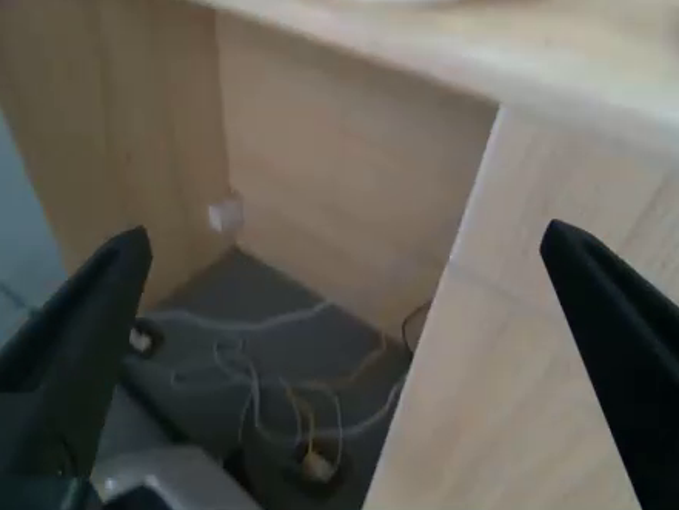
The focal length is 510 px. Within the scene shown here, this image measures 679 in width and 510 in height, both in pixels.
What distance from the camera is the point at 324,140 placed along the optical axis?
1086mm

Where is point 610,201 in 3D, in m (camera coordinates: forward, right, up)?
(0.292, 0.150, 0.030)

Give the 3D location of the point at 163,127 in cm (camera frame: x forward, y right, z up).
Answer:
(109.9, -38.5, 27.9)

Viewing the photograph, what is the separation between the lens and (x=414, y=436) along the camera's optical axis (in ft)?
1.970

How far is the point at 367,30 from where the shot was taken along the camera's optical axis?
11.74 inches

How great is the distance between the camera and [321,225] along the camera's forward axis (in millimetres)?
1274

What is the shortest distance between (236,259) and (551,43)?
1.216 meters

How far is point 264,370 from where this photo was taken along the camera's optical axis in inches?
47.56

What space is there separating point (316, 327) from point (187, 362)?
329mm

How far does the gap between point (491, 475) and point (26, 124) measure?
2.880ft

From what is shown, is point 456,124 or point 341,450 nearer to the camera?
point 456,124

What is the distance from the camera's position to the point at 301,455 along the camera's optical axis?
1.091 m

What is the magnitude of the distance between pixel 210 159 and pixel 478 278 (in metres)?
1.023

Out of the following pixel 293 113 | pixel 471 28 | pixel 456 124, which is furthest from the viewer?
pixel 293 113

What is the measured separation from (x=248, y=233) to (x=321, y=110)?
55.2cm

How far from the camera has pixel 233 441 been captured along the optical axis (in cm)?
110.6

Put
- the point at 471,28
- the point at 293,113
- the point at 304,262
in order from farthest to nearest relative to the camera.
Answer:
the point at 304,262, the point at 293,113, the point at 471,28

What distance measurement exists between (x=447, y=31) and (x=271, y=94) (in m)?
0.866

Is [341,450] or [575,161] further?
[341,450]

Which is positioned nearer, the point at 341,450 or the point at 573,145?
the point at 573,145

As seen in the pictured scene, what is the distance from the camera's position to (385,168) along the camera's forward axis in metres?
1.040

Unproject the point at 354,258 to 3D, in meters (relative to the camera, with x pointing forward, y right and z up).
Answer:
(1.275, 0.036, -0.009)

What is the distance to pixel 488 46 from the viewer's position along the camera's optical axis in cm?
27.4
